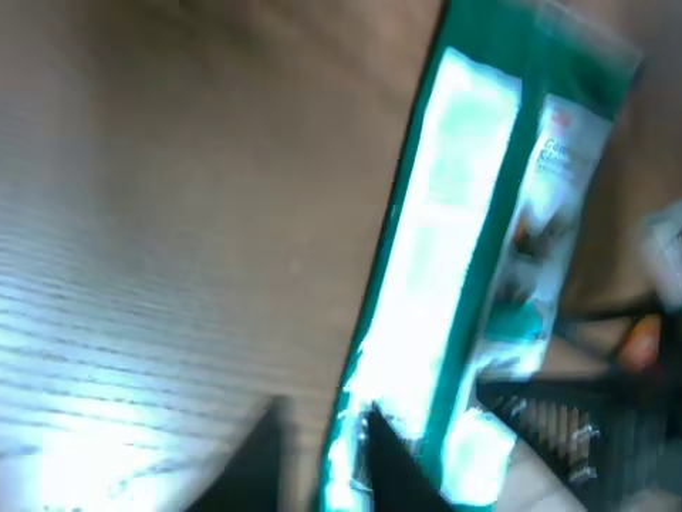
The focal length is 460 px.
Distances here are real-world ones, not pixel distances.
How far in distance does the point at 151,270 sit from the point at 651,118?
0.333 m

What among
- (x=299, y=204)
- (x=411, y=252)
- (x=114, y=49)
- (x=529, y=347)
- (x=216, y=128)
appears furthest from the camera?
(x=529, y=347)

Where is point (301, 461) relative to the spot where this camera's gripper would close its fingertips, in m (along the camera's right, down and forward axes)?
(-0.016, 0.076, 0.149)

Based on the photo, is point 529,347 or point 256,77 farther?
point 529,347

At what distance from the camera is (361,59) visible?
0.213 metres

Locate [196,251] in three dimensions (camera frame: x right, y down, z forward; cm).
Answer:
(-6.2, -0.2, 19.6)

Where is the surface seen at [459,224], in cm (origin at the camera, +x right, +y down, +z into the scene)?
(6.4, -1.7, 25.5)

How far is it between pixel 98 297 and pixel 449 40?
200 mm

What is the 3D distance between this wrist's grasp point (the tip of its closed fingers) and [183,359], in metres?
0.127

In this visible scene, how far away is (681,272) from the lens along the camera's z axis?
0.198 metres

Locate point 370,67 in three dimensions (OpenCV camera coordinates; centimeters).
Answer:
(1.3, -8.8, 21.6)

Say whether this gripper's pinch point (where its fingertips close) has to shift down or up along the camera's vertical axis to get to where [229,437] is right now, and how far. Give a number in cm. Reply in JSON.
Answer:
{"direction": "down", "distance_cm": 5.4}

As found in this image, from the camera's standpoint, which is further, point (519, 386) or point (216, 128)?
point (519, 386)

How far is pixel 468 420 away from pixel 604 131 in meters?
0.201

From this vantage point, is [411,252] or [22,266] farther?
[411,252]

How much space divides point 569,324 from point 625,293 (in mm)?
80

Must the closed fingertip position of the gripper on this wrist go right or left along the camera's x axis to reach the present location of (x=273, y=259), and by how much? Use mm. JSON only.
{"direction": "left", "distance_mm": 26}

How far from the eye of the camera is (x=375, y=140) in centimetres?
22.6

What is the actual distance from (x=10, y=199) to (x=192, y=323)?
0.277ft

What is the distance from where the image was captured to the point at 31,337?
173 millimetres

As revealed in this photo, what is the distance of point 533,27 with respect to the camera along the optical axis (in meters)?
0.253

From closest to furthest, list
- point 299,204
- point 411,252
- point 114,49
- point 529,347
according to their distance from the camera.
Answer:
1. point 114,49
2. point 299,204
3. point 411,252
4. point 529,347

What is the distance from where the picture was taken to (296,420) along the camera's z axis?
0.238 metres

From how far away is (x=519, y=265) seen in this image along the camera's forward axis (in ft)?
0.915

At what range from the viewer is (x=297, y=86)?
0.661 ft

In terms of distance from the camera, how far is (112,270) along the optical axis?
0.182 meters

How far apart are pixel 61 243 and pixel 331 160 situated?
11.9cm
